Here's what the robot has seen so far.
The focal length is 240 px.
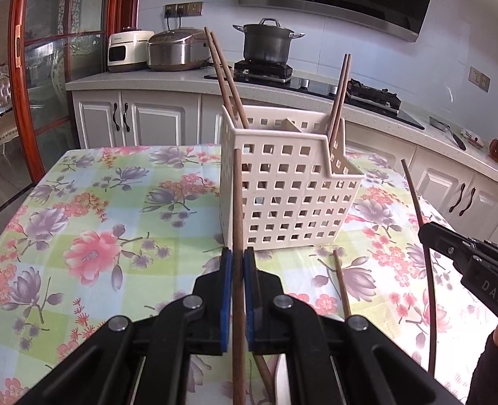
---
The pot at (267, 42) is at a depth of 77.6 cm.
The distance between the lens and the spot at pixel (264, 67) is 83.3 cm.
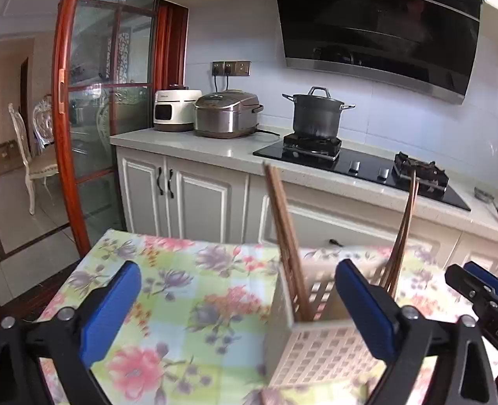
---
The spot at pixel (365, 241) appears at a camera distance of 69.2 cm.
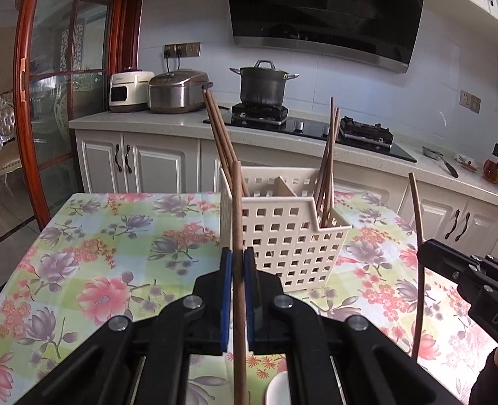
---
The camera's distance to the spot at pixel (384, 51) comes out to 85.3 cm.
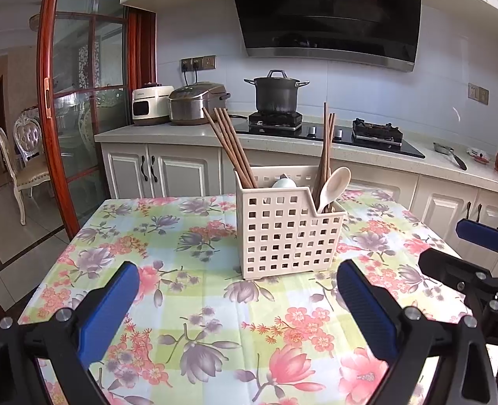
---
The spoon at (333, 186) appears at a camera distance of 34.3 cm.
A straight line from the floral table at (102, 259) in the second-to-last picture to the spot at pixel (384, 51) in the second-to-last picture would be 130.7 cm long.
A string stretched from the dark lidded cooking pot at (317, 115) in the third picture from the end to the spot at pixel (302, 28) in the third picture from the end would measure 44.6 cm.
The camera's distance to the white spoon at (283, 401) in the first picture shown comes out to 14.5 cm.
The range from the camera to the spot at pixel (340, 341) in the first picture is 6.3 cm.
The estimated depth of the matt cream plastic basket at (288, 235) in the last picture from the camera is 32.0 cm.
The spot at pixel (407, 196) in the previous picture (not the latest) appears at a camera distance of 70.3 cm.
